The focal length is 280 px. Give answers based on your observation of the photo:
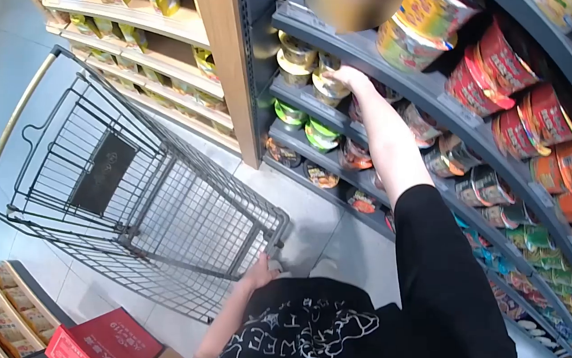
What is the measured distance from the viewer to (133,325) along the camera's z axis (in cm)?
111.2

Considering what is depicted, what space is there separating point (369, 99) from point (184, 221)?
749 mm

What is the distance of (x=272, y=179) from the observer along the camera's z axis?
142.1cm

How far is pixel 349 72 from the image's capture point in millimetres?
523

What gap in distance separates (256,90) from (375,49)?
0.358 meters

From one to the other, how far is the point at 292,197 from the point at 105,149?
3.043ft

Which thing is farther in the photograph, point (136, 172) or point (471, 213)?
point (136, 172)

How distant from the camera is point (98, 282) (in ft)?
3.766

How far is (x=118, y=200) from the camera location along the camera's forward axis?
810mm

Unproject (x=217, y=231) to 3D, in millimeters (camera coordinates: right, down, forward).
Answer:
(-234, 178, 911)

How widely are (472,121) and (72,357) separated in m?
1.370

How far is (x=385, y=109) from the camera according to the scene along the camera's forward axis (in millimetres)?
393

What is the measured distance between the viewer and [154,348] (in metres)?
1.049

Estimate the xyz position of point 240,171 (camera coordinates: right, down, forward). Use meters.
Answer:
(-0.232, -0.040, 1.401)

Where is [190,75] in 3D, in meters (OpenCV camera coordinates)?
(-0.282, -0.321, 0.770)

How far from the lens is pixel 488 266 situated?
3.263 feet

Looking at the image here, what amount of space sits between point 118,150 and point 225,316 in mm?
614

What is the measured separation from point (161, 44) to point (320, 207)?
1030 mm

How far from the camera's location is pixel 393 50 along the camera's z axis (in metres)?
0.444
